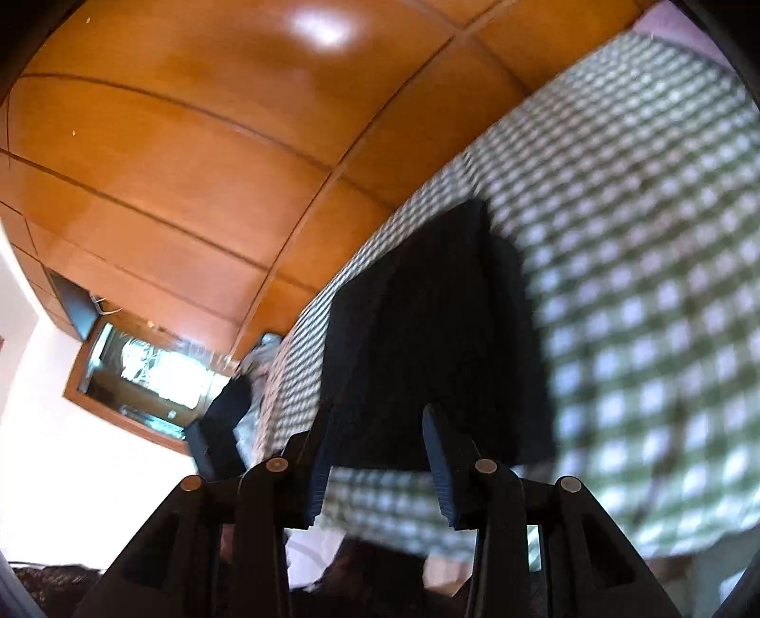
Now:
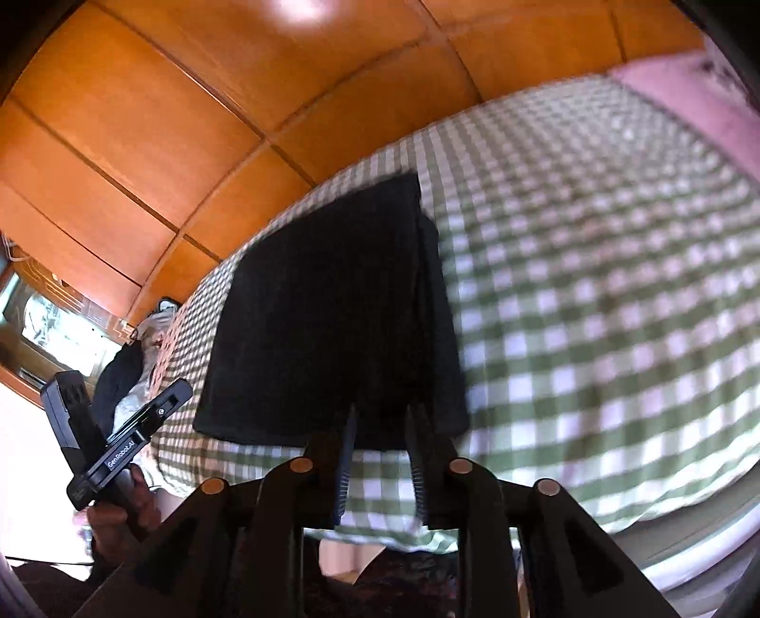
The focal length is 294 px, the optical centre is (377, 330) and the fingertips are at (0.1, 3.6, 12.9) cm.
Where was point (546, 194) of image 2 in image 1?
[616, 186]
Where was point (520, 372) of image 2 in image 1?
[610, 393]
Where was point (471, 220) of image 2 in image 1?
[548, 229]
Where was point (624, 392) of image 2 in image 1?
[708, 404]
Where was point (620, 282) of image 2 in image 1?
[701, 279]
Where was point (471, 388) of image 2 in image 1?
[562, 413]
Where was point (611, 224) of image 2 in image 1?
[684, 210]
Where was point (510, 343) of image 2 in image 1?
[600, 363]
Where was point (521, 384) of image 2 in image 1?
[611, 405]
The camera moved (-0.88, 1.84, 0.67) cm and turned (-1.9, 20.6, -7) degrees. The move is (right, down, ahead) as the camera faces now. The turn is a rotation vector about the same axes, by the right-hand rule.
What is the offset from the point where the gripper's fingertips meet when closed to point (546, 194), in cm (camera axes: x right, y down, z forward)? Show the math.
In image 1: (616, 186)
Lens distortion: too large to triangulate
Estimated depth ≈ 21.2 cm
Right of the camera ≈ 15.3 cm
Down from the camera ≈ -12.3 cm
Offset = (right, down, depth) − fingertips = (15.3, -12.3, 21.2) − (0.1, 3.6, 12.9) = (15.2, -15.9, 8.3) cm
Between the fingers? no
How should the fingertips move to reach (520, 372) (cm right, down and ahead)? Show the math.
In image 1: (610, 393)
Lens distortion: too large to triangulate
Estimated depth ≈ 15.9 cm
Right of the camera ≈ 8.6 cm
Down from the camera ≈ 2.5 cm
Offset = (right, down, depth) − fingertips = (8.6, 2.5, 15.9) − (0.1, 3.6, 12.9) = (8.5, -1.1, 3.0) cm
Between the fingers? no
